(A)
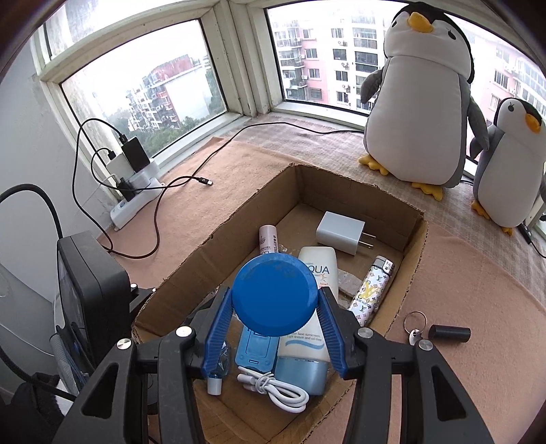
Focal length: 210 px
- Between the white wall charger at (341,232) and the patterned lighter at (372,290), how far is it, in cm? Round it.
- about 7 centimeters
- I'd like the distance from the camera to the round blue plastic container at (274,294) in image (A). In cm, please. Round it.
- about 11 centimeters
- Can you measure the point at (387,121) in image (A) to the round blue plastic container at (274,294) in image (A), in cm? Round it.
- about 29 centimeters
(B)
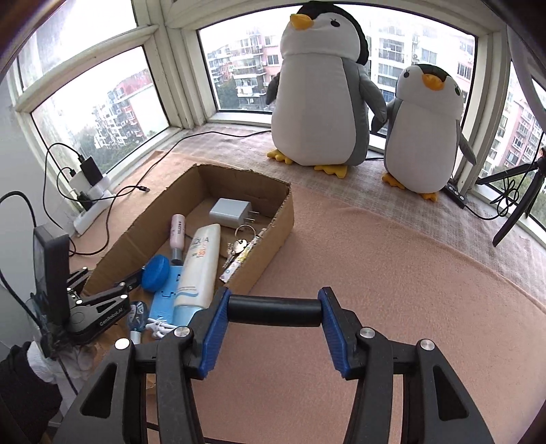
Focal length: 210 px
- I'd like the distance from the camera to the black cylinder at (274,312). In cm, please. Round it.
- about 10 centimeters
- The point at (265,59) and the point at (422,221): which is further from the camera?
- the point at (265,59)
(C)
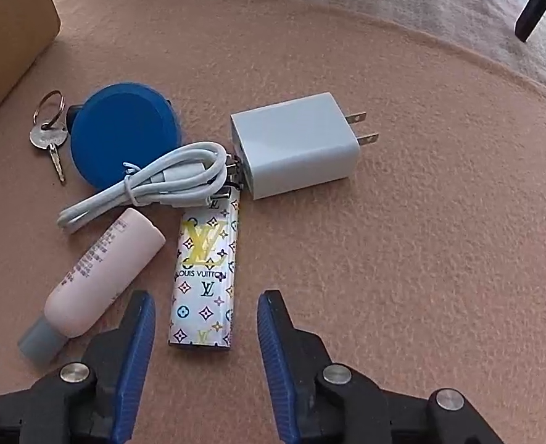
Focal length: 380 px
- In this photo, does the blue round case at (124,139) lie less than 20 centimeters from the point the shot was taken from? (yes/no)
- yes
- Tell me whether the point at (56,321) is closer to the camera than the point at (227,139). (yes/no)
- yes
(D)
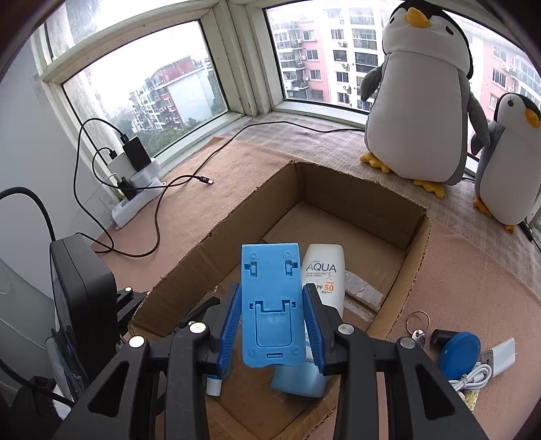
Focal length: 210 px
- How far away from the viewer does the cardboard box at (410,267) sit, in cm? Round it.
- about 15 centimeters
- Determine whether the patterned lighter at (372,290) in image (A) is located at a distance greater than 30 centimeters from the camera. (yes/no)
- no
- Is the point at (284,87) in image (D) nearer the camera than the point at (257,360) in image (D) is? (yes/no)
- no
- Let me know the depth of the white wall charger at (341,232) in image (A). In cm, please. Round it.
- about 21 centimeters
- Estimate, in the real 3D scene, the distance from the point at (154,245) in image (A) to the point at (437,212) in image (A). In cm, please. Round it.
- about 43 centimeters
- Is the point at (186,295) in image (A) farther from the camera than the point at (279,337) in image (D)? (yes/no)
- yes
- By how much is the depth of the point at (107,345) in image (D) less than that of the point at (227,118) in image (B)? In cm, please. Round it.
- 45 centimeters
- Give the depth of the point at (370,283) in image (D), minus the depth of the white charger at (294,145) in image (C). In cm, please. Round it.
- 4 centimeters
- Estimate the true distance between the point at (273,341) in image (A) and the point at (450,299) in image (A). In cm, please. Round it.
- about 20 centimeters
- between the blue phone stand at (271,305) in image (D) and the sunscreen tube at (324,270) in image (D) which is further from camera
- the sunscreen tube
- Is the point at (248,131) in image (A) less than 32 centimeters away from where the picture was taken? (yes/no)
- no
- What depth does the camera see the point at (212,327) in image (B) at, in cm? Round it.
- about 8 centimeters
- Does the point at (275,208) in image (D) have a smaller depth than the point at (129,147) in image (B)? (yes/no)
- yes
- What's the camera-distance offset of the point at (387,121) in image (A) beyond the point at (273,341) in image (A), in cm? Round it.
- about 6 centimeters
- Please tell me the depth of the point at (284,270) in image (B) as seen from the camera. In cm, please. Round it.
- about 24 centimeters
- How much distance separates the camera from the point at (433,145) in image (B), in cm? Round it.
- about 21 centimeters
